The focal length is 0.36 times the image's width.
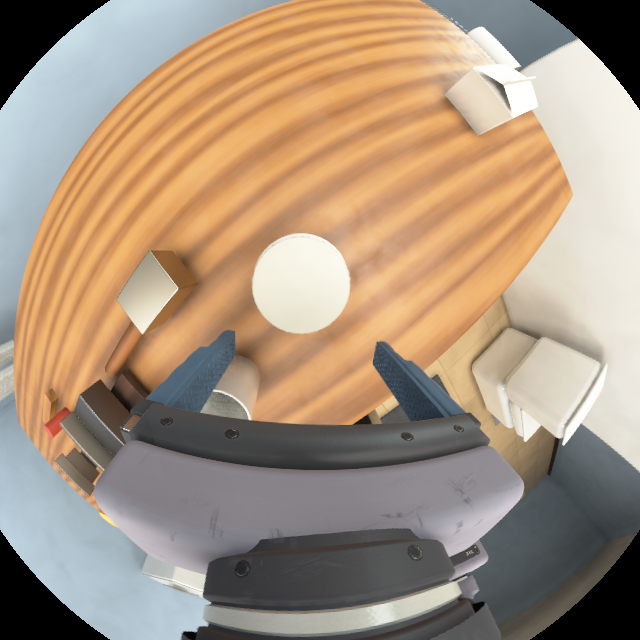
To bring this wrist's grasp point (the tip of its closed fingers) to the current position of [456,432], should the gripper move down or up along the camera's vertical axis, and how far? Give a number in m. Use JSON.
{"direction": "down", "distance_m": 0.017}

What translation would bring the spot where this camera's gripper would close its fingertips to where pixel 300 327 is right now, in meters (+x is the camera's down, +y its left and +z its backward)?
(-0.021, 0.001, 0.044)

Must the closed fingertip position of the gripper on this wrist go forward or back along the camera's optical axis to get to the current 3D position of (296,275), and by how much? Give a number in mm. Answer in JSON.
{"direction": "back", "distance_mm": 54}

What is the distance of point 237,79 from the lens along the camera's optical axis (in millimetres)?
178

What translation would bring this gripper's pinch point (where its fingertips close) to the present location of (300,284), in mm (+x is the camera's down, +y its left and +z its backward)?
(-50, 1, 52)

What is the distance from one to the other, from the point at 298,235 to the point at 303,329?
0.243 feet

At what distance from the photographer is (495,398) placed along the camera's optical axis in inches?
45.36

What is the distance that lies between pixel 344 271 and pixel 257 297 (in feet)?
0.204

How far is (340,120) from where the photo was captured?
21.2 centimetres

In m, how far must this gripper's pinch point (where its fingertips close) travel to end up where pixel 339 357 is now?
0.095

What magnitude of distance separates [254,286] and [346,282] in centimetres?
6.3

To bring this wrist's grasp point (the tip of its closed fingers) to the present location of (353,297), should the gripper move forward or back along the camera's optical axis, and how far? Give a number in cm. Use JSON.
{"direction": "forward", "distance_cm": 6.6}

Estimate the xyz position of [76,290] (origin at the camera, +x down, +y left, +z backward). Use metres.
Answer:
(-0.049, 0.406, -0.227)

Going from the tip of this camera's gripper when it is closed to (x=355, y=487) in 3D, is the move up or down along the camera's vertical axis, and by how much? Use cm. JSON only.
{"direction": "down", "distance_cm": 1.7}

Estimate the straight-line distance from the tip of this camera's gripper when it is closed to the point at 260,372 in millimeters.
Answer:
112

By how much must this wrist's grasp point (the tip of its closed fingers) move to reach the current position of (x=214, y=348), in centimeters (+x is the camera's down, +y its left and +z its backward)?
(-0.6, 6.2, 5.5)

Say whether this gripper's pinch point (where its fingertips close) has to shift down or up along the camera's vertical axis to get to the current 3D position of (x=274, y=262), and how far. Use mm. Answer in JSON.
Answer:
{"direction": "up", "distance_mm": 64}

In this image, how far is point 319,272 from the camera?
15.3cm

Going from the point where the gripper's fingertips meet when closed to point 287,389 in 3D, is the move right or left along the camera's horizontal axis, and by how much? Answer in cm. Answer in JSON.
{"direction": "left", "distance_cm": 3.1}

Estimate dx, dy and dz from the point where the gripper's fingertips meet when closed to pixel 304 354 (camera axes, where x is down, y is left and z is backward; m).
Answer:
(0.017, 0.007, -0.080)
